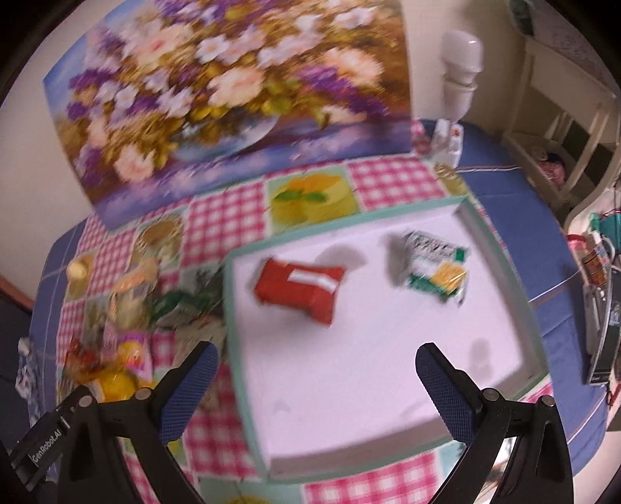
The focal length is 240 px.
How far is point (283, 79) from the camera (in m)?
0.231
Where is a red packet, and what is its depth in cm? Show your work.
Location: (299, 288)
Opposite edges: (258, 276), (336, 297)
Size in pixels = sqrt((336 - 258)**2 + (297 - 276)**2) = 81 px
Real size ~ 7.6 cm
Depth = focal length * real size / size in pixels = 240 * 7.6 / 81 = 22.5 cm
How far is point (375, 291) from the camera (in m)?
0.231
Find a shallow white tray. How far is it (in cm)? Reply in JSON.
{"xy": [388, 362], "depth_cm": 19.8}
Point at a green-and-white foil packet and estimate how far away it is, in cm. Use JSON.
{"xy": [435, 267], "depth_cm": 20.5}
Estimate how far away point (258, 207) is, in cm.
30.5
